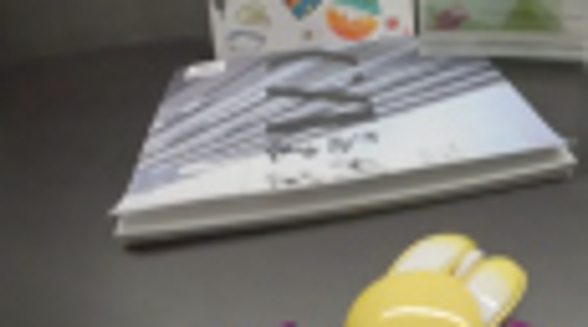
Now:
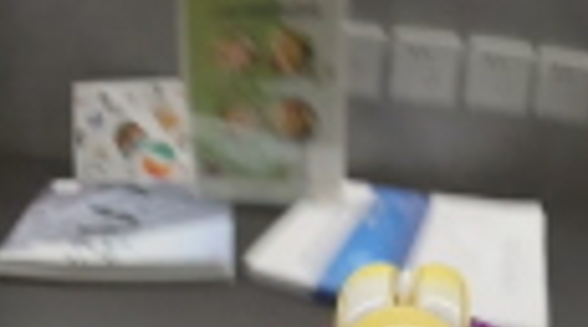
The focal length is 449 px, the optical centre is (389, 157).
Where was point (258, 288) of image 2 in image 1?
out of view
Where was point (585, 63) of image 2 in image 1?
out of view
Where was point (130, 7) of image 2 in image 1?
out of view
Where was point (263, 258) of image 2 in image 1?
out of view
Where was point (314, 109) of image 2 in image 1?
out of view
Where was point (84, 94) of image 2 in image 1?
out of view
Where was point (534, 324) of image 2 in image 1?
out of view
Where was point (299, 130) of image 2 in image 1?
out of view
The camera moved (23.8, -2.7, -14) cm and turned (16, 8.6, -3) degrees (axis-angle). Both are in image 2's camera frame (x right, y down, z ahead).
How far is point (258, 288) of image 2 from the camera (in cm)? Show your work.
In image 1: out of view, so can't triangulate
Estimated depth ≈ 42.3 cm
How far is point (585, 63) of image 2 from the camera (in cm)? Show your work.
In image 1: out of view, so can't triangulate
Estimated depth ≈ 59.0 cm
